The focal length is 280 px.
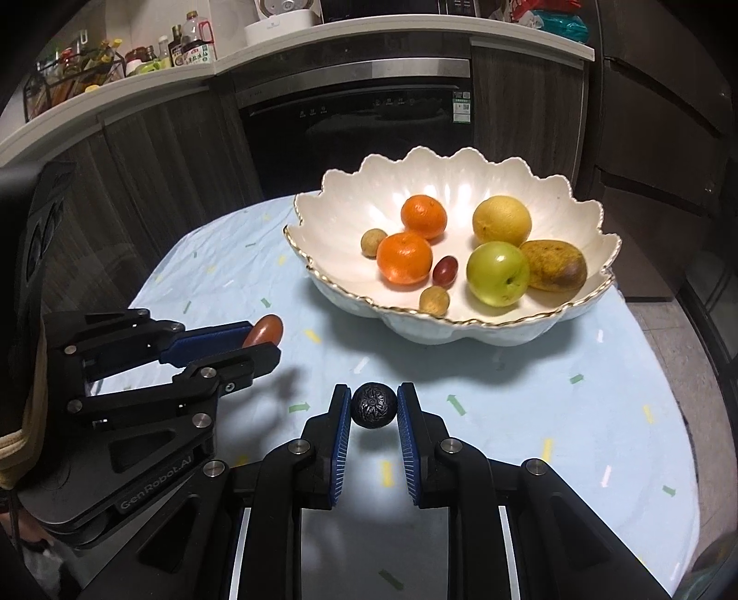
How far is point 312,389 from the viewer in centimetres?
18.8

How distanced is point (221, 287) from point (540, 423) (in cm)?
31.5

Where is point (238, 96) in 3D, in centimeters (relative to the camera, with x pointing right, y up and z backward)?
(-35.0, 57.3, -50.6)

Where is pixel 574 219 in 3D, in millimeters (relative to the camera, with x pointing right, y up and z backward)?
(196, 95, -215)

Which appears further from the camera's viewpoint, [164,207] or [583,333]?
[164,207]

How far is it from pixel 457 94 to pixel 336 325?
644 mm

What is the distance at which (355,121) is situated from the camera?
1.904 feet

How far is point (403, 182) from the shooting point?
1.030 feet

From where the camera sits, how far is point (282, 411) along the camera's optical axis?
0.179 metres

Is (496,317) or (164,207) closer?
(496,317)

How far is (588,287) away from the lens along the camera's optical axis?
0.155 m

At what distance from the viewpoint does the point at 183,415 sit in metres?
0.086

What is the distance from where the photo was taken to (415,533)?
11.7 cm

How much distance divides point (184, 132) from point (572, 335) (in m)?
0.749

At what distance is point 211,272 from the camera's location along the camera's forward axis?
0.298 m

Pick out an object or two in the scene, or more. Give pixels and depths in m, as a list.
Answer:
- dark round fruit (374, 406): 0.118 m

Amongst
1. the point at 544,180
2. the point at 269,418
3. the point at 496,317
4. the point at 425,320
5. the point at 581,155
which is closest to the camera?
the point at 425,320

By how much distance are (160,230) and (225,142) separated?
1.110 feet
